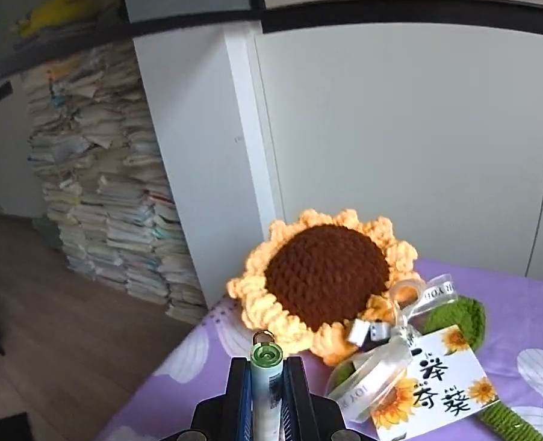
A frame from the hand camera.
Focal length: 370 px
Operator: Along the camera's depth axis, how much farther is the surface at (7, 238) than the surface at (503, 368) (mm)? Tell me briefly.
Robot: 1872 millimeters, approximately.
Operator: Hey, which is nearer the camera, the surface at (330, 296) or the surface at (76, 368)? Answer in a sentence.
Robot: I'd say the surface at (330, 296).
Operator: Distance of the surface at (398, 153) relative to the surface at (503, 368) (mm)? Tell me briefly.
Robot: Around 415 millimeters, point to point.
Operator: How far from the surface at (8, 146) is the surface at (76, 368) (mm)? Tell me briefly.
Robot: Roughly 1791 millimeters.
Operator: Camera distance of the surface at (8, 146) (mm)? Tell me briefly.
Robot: About 2006 millimeters from the camera.
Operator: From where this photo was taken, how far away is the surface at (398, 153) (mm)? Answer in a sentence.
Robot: It's roughly 616 millimeters from the lens.
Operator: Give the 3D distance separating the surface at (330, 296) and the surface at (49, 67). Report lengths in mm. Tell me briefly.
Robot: ~1212 millimeters
